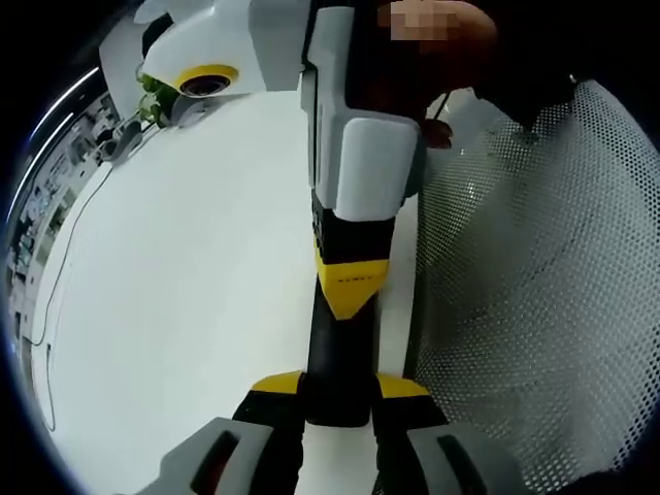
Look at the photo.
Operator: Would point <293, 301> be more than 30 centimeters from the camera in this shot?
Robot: No
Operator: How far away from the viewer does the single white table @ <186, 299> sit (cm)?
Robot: About 14.4 centimeters
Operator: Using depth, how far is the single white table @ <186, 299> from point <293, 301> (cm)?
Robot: About 9.4 centimeters
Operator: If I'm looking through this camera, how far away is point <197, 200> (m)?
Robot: About 0.197 meters
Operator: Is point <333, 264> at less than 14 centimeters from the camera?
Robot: Yes
